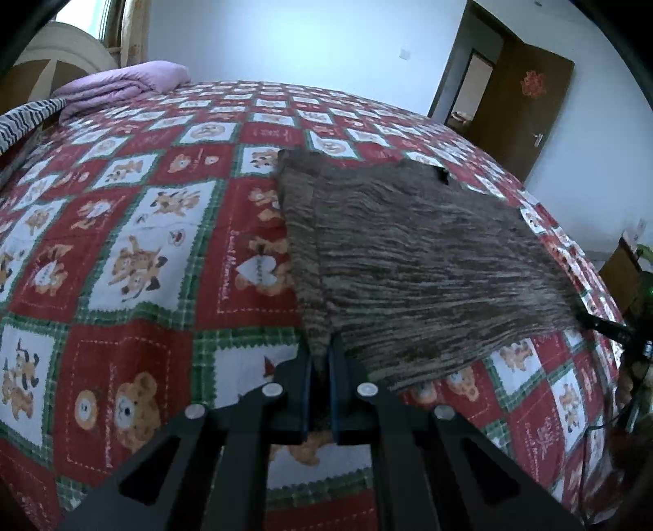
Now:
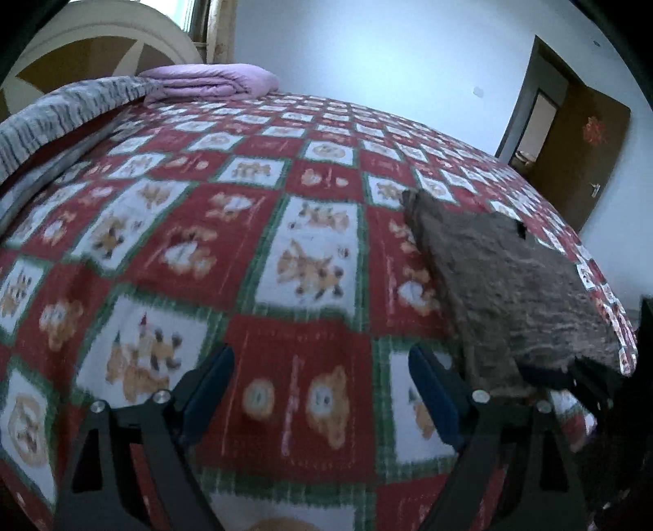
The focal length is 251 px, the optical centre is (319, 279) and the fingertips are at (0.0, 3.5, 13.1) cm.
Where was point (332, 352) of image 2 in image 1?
[138, 357]
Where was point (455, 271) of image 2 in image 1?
[316, 227]
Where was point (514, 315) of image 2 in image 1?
[424, 264]
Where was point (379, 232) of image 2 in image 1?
[232, 205]
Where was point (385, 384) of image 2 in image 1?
[207, 389]
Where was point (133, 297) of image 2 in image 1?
[12, 326]
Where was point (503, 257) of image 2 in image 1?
[408, 203]
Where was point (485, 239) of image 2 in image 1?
[384, 188]
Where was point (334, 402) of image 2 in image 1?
[136, 414]
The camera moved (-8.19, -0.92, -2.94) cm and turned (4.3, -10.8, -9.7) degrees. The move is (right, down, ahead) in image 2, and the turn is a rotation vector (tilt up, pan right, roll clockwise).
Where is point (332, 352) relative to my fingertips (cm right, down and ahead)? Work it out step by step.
Match in image 1: (138, 357)
Lens distortion: too large to triangulate
Estimated depth ≈ 14.3 cm
Right of the camera ≈ 0.8 cm
Down from the camera ≈ 4.3 cm
From the fingertips = (right, down, depth) - fingertips = (0.8, 4.3, 14.3) - (0.0, 3.5, 13.1) = (0.8, 0.8, 1.2) cm
Between the fingers? maybe
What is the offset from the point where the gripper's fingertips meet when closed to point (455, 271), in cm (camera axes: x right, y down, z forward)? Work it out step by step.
Match in image 1: (316, 227)
Lens distortion: too large to triangulate
Estimated depth ≈ 19.9 cm
Right of the camera ≈ 12.1 cm
Down from the camera ≈ -0.7 cm
From the fingertips = (right, down, depth) - fingertips = (12.1, -0.7, 19.9) - (0.0, 3.5, 13.1) = (12.1, -4.2, 6.8) cm
Between the fingers? no
